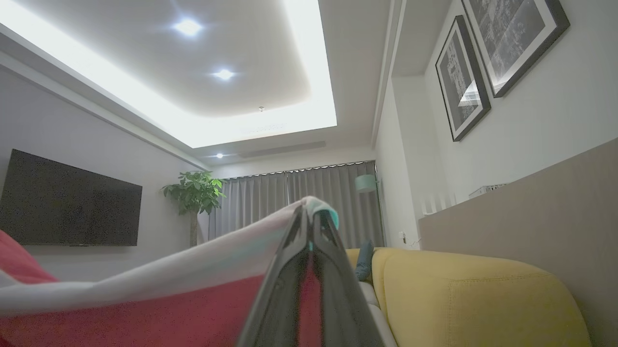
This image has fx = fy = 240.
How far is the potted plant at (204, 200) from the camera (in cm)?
347.0
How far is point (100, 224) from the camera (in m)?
2.34
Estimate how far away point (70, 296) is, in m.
0.12
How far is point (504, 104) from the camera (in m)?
1.10
